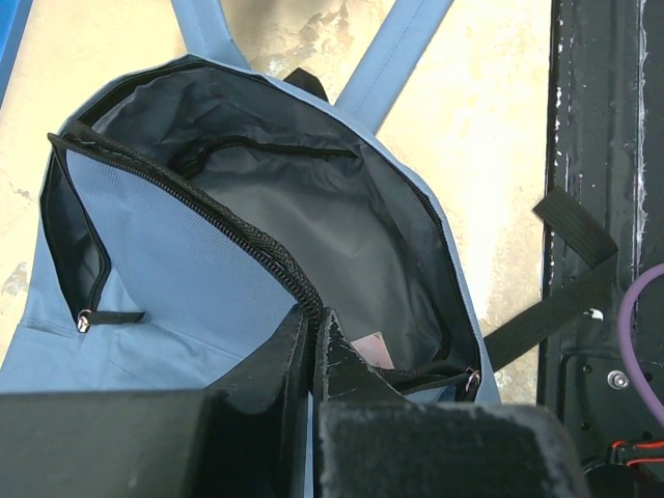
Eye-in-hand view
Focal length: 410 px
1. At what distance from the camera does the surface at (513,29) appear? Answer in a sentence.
The depth of the surface at (513,29) is 34.8 cm.
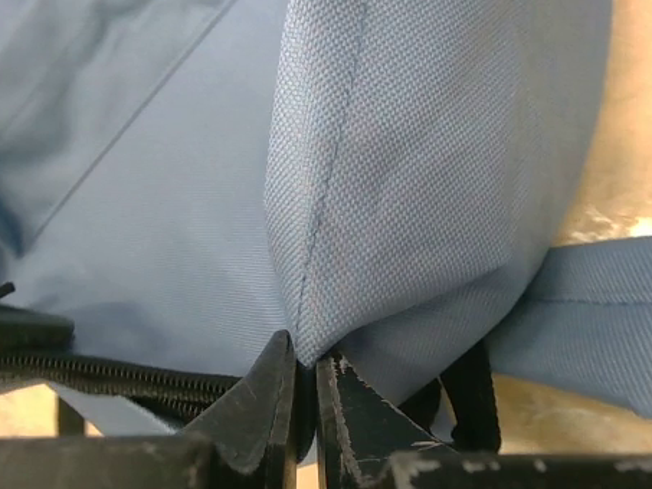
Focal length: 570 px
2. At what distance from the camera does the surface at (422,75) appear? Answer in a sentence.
The depth of the surface at (422,75) is 12.9 cm.
